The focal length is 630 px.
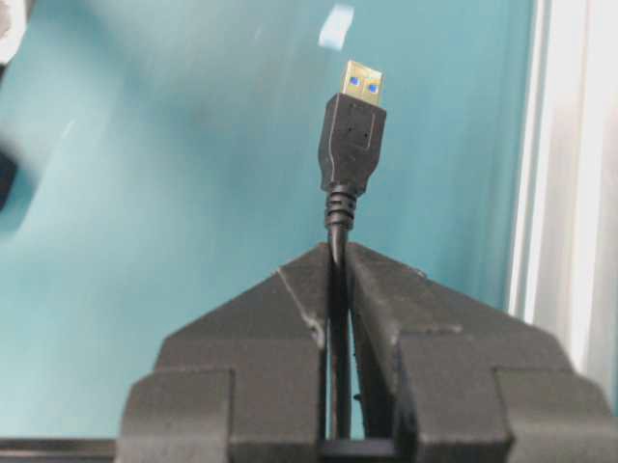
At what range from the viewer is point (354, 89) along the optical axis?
16.6 cm

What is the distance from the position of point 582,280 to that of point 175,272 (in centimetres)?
14.1

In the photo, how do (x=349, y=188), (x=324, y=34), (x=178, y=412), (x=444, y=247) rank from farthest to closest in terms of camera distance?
(x=324, y=34) → (x=444, y=247) → (x=349, y=188) → (x=178, y=412)

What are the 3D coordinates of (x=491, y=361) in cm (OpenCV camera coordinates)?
(2.3, 1.5, 7.6)

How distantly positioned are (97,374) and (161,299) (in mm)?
35

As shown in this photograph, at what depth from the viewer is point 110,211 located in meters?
0.24

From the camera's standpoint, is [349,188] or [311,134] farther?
[311,134]

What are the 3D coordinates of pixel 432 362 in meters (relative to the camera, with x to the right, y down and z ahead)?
(0.015, 0.015, 0.076)

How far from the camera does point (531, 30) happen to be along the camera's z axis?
0.26m

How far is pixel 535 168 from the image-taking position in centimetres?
21.1

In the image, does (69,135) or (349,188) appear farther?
(69,135)

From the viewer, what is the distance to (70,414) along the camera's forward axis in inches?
8.72

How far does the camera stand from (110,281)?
234 millimetres

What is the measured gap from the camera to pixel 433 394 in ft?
0.23

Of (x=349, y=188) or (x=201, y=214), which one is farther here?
(x=201, y=214)

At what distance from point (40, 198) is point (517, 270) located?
0.18 metres

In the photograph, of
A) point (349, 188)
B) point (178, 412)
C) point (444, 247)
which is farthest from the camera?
point (444, 247)

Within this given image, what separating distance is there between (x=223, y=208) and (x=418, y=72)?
0.315 ft

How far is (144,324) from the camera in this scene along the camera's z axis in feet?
0.75

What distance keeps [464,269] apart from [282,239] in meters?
0.07

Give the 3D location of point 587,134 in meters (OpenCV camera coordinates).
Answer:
(0.095, -0.036, 0.212)

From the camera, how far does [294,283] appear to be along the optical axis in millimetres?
111
